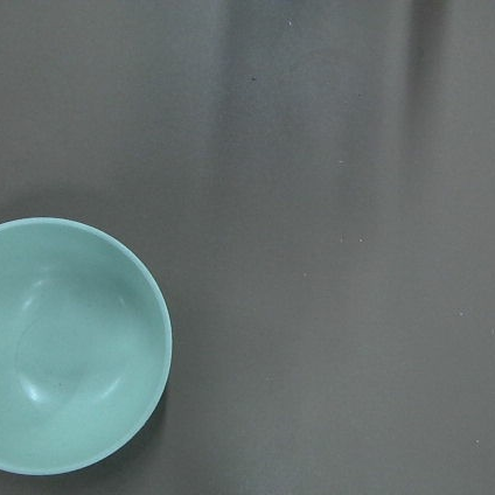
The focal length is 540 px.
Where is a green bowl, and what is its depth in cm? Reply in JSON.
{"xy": [39, 341], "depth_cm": 33.1}
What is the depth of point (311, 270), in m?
0.350
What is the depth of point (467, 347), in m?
0.356
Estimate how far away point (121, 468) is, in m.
0.338
